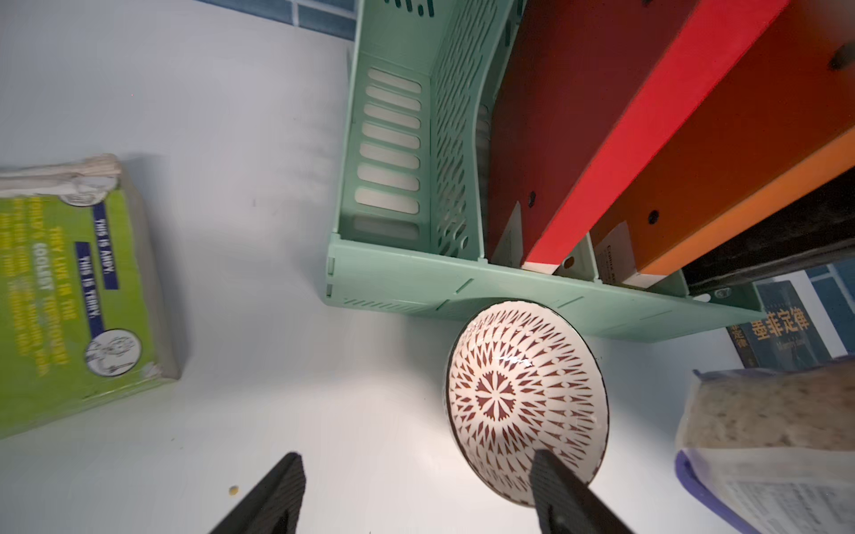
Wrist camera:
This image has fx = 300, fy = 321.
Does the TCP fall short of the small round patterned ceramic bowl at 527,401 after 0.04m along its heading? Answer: Yep
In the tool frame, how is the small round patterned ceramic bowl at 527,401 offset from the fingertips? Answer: 8.3cm right, 8.8cm down, 10.3cm forward
